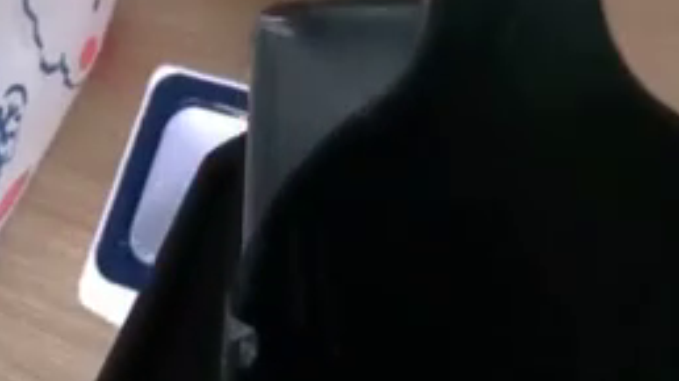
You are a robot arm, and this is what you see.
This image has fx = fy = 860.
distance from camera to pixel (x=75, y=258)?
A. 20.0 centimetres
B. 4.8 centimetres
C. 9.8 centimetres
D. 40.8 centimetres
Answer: D. 40.8 centimetres
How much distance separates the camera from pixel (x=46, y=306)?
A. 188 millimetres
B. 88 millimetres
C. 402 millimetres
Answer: C. 402 millimetres
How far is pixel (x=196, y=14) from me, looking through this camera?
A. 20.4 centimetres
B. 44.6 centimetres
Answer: B. 44.6 centimetres
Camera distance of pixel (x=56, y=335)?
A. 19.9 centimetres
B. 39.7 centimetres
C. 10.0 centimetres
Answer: B. 39.7 centimetres
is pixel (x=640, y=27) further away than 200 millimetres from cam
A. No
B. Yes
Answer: B. Yes
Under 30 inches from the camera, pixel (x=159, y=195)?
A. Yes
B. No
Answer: A. Yes
